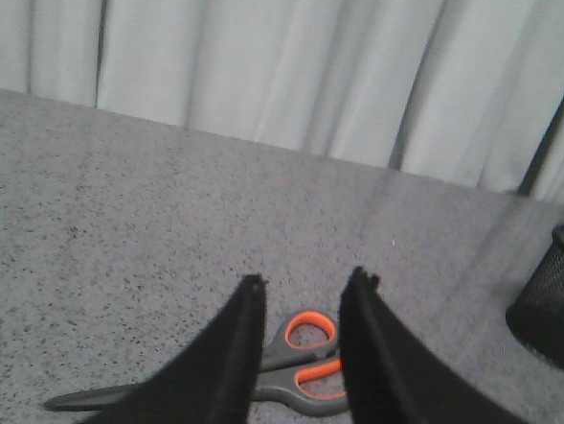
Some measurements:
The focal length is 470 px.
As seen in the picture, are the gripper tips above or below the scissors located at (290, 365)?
above

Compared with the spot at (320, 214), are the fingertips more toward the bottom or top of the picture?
bottom

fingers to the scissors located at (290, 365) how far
roughly 8.3in

